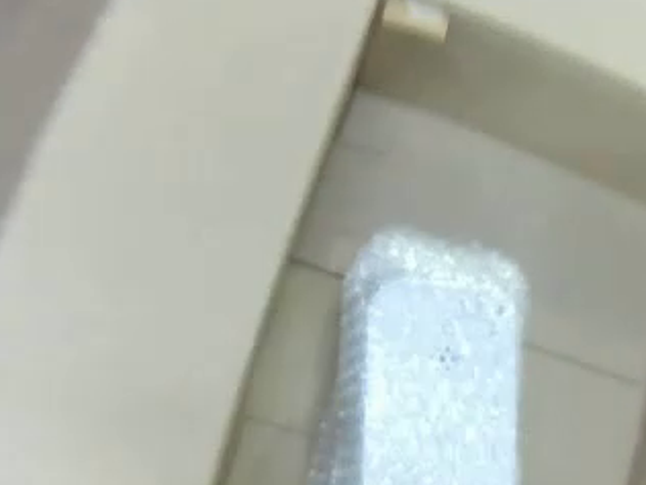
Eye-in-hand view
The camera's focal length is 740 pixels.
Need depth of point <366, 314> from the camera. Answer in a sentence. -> The camera sees point <366, 314> at a depth of 12.7in.
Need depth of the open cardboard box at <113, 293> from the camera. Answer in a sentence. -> The camera sees the open cardboard box at <113, 293> at a depth of 12.1in.
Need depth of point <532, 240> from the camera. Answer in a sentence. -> The camera sees point <532, 240> at a depth of 18.0in.
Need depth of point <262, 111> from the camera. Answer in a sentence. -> The camera sees point <262, 111> at a depth of 13.4in.
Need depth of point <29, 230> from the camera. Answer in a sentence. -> The camera sees point <29, 230> at a depth of 12.0in.
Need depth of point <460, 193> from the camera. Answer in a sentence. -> The camera sees point <460, 193> at a depth of 18.1in.
